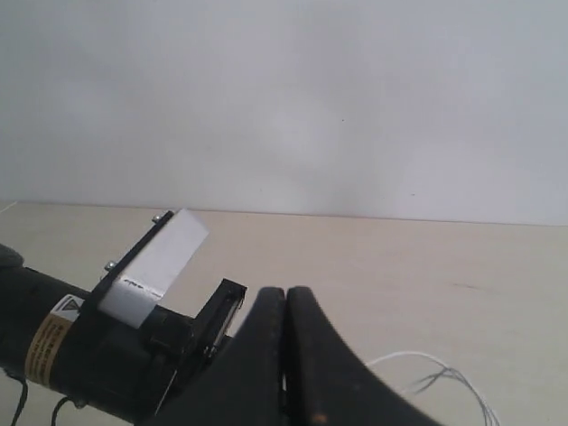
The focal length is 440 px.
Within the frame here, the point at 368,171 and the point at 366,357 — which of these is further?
the point at 368,171

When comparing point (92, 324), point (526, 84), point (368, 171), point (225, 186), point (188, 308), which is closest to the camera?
point (92, 324)

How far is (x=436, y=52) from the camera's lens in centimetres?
55.5

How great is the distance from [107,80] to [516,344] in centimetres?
71.4

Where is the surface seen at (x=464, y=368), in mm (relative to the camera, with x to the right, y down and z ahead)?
(185, 159, 466)

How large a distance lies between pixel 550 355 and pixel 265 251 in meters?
0.391

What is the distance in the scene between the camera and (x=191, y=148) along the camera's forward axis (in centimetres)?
77.8

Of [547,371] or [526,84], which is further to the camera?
[526,84]

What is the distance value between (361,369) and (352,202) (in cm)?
65.5

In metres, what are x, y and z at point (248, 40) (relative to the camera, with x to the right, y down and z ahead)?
(-0.050, -0.247, 0.629)

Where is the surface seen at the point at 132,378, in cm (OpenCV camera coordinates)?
(-7.7, 8.4, 23.0)

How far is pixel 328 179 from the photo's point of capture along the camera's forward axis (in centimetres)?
71.5

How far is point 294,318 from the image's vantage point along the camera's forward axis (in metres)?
0.098

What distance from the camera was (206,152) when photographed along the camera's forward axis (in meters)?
0.771

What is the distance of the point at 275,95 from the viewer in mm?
664

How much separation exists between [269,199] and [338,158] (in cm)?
15.6

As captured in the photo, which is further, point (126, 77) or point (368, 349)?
point (126, 77)

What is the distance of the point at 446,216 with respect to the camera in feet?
2.235

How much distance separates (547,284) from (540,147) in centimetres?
17.3

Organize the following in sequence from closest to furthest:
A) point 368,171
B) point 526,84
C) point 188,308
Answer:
point 526,84, point 188,308, point 368,171

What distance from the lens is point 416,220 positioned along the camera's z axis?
705 millimetres

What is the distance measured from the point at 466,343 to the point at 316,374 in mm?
471

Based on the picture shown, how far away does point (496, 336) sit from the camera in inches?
19.48
